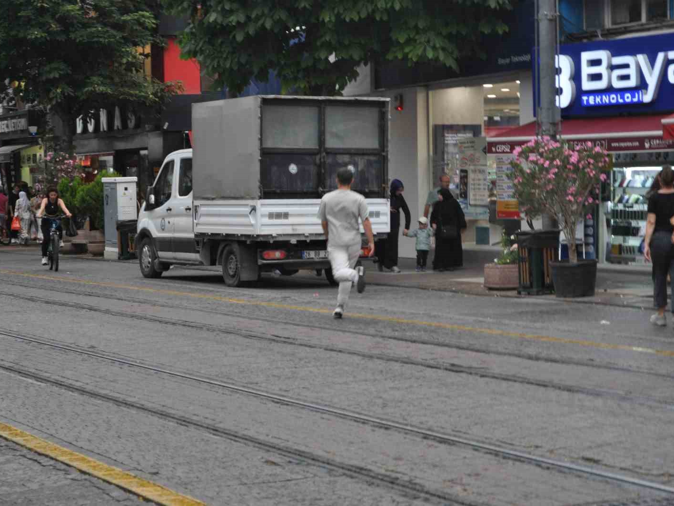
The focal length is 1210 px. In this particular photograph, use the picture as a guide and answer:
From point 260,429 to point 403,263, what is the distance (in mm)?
18039

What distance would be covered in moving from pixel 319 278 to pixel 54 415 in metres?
14.1

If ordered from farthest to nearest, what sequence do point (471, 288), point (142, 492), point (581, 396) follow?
point (471, 288)
point (581, 396)
point (142, 492)

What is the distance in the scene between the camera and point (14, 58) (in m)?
35.5

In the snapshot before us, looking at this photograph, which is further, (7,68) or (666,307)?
(7,68)

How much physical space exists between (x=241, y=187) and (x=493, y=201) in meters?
7.02

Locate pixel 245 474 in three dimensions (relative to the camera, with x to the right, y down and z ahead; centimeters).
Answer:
(-48, 117, 635)

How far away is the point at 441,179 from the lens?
22553mm

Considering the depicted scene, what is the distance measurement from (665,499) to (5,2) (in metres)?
31.6

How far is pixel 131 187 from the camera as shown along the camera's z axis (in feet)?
95.8

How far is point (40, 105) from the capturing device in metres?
39.3

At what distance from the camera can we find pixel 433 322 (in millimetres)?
13737

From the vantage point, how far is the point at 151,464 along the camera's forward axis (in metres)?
6.61

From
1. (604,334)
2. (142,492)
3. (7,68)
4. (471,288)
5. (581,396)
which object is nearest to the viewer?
(142,492)

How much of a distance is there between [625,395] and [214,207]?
11960 millimetres

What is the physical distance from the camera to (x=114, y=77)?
3700 centimetres

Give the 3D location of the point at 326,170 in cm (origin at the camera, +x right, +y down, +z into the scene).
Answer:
(-16, -132, 1925)

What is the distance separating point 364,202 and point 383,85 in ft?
42.6

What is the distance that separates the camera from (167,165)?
852 inches

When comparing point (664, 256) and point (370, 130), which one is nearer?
point (664, 256)

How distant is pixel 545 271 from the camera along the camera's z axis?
56.2 feet

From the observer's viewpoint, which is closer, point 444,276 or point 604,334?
point 604,334

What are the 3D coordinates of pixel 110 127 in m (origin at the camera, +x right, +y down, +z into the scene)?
(-8.02, -4.45, 42.82)
